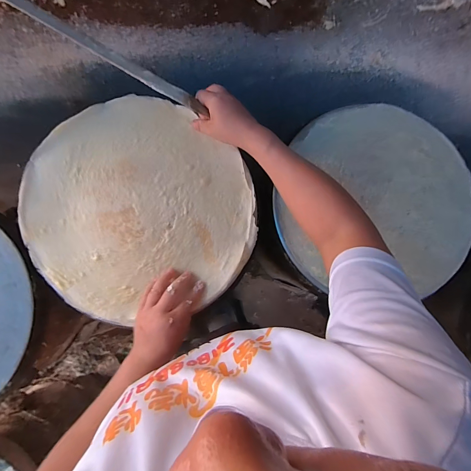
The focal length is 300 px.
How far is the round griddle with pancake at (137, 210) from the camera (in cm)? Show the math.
Edge pixels: (17, 210), (256, 210)
True size ≈ 39.7 cm
Size in pixels = 256 − 17 = 239 px
Distance from the camera = focal length × true size ÷ size in pixels = 300 × 39.7 ÷ 239 = 49.8 cm
